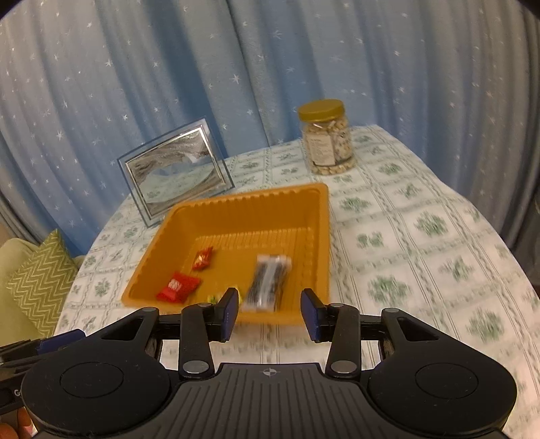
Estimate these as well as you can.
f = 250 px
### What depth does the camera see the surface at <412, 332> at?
roughly 2.8 inches

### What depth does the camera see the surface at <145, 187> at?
roughly 19.5 inches

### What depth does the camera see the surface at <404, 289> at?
roughly 10.6 inches

